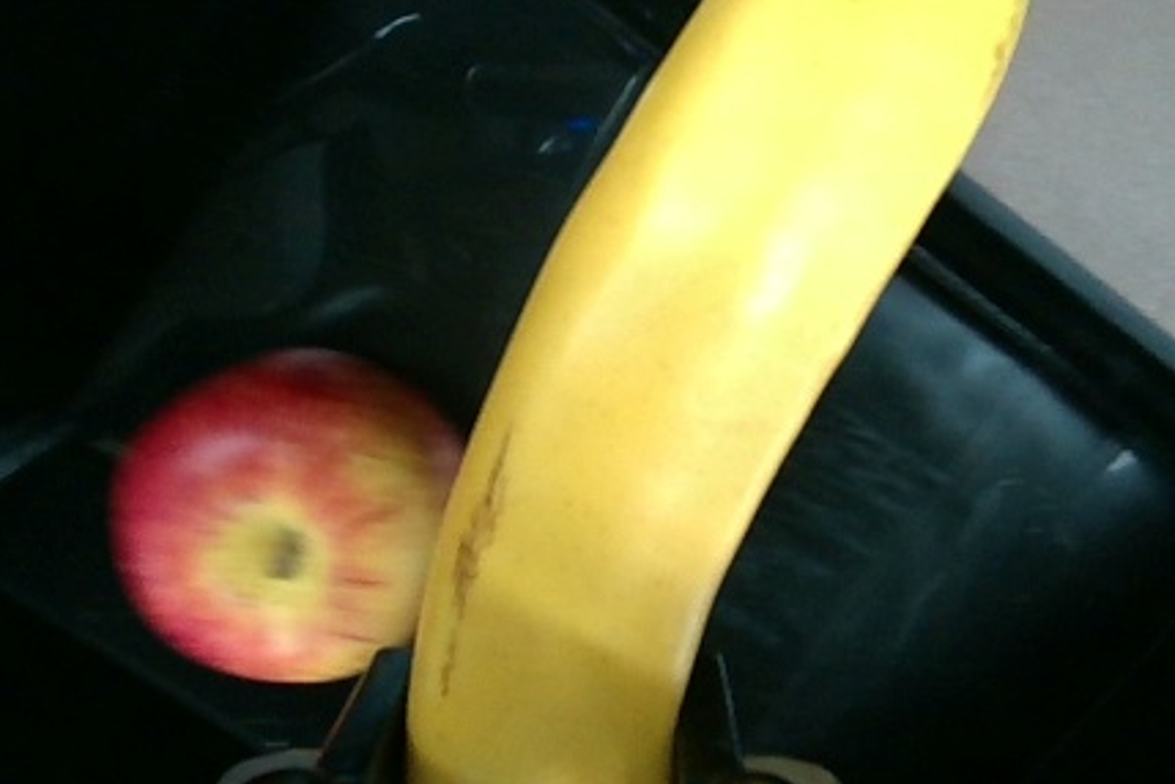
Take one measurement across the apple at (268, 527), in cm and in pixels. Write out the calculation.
Actual size ≈ 6.8 cm
Opposite edges: (228, 672), (317, 353)
Size in pixels = sqrt((317 - 228)^2 + (672 - 353)^2) = 331 px
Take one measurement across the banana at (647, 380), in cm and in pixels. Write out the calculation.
Actual size ≈ 3.5 cm
Opposite edges: (517, 328), (796, 441)
Size in pixels = sqrt((796 - 517)^2 + (441 - 328)^2) = 301 px
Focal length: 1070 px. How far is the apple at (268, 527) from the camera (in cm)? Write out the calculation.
Distance = focal length * actual size / size in pixels = 1070 * 6.8 / 331 = 22.0 cm
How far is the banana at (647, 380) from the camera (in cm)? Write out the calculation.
Distance = focal length * actual size / size in pixels = 1070 * 3.5 / 301 = 12.4 cm
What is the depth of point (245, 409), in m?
0.21
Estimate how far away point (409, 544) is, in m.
0.21
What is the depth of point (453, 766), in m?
0.13
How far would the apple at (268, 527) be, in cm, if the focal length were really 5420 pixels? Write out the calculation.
Distance = focal length * actual size / size in pixels = 5420 * 6.8 / 331 = 111.3 cm
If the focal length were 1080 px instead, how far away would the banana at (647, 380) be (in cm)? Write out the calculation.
Distance = focal length * actual size / size in pixels = 1080 * 3.5 / 301 = 12.6 cm
